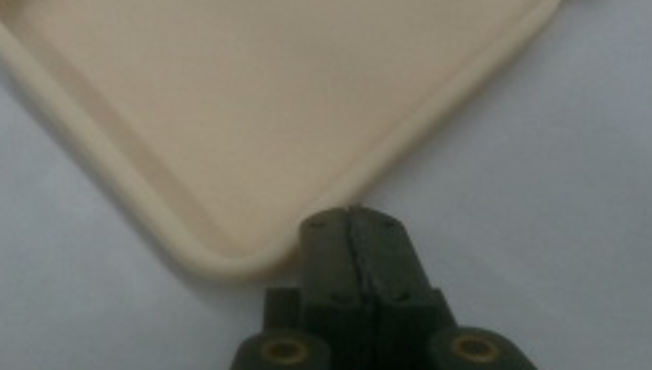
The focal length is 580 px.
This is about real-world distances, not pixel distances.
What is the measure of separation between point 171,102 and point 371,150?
1.67 inches

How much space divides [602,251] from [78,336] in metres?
0.103

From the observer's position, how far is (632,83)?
0.423ft

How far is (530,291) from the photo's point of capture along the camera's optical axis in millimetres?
114

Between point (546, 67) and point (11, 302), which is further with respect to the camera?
point (546, 67)

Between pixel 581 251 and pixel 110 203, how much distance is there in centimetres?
9.4

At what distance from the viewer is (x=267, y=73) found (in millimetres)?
124

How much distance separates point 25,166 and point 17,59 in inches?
0.83

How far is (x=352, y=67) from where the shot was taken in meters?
0.126

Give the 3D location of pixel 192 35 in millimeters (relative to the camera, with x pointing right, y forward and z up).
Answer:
(-29, 125, 32)

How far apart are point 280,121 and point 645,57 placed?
0.266 feet

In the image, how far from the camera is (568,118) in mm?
125

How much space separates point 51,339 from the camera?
0.344ft

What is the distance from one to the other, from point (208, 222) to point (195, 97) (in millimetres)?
27

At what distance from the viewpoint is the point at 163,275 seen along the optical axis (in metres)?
0.110

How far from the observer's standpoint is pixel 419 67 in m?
0.127

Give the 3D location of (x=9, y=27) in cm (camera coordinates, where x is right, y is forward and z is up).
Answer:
(-6.6, 11.8, 3.3)

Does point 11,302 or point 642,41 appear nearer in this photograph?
point 11,302

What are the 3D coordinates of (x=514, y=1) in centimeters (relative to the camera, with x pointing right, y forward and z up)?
(4.2, 13.3, 4.1)

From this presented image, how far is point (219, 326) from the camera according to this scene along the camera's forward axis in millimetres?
107
